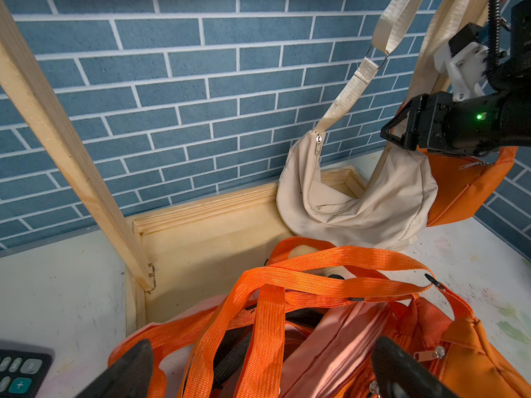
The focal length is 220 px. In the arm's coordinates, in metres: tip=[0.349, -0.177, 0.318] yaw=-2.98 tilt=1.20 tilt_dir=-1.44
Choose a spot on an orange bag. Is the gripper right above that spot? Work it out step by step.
Orange bag: at (473, 369)
Where the gripper would land: (247, 388)
Error right in the image ≈ 0.183 m
Error up in the image ≈ 0.008 m
Image right, in the arm's axes = (cos(yaw), sin(yaw)) = (cos(-2.98), sin(-2.98)) = (-0.987, -0.161)
Image up, in the arm's axes = (-sin(yaw), cos(yaw)) = (0.161, -0.987)
Move = error right × image right + error up × image up = 0.183 × (-0.987, -0.161) + 0.008 × (0.161, -0.987) = (-0.179, -0.037) m
Goal = tip + move = (0.349, -0.177) + (-0.179, -0.037) = (0.170, -0.214) m
Distance to move = √((-0.179)² + (-0.037)²) = 0.183 m
Lined up (within 0.02 m)? 0.183 ≥ 0.02, so no
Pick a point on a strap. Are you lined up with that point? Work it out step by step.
Strap: at (395, 19)
Where the gripper would land: (247, 388)
Error right in the image ≈ 0.156 m
Error up in the image ≈ 0.322 m
Image right, in the arm's axes = (cos(yaw), sin(yaw)) = (cos(-2.98), sin(-2.98)) = (-0.987, -0.161)
Image up, in the arm's axes = (-sin(yaw), cos(yaw)) = (0.161, -0.987)
Move = error right × image right + error up × image up = 0.156 × (-0.987, -0.161) + 0.322 × (0.161, -0.987) = (-0.102, -0.343) m
Goal = tip + move = (0.349, -0.177) + (-0.102, -0.343) = (0.247, -0.520) m
Distance to move = √((-0.102)² + (-0.343)²) = 0.358 m
Lined up (within 0.02 m)? 0.358 ≥ 0.02, so no
